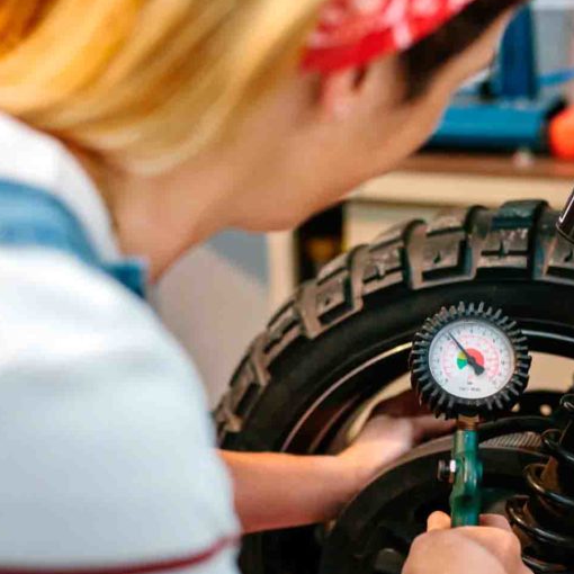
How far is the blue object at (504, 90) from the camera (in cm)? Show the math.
Edges: (529, 5), (424, 149)
Actual size ≈ 26.6 cm
Apparent size = √((529 − 424)² + (149 − 5)²) = 178 px
Focal length ≈ 1080 px
Distance = focal length × actual size / apparent size = 1080 × 26.6 / 178 = 161.4 cm
